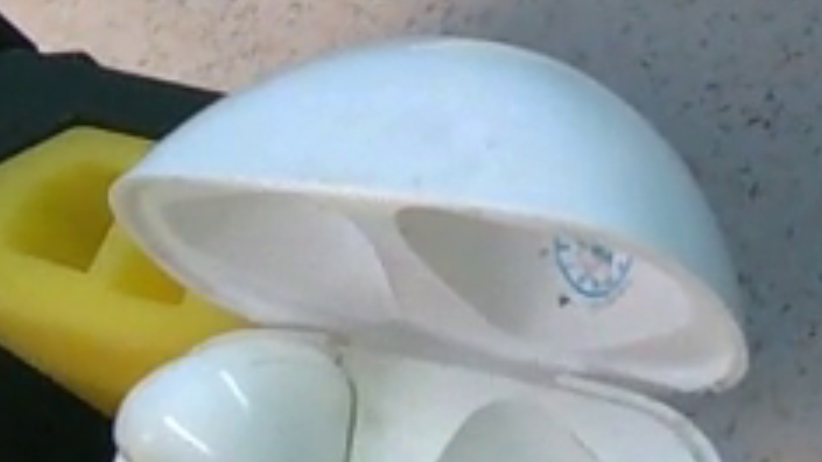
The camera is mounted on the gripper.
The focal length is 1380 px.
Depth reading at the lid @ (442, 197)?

About 8.1 cm.

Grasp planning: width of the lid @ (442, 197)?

About 2.1 cm.

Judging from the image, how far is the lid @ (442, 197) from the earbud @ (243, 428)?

About 2.3 cm.

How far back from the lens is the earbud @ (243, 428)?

About 9.1 cm.

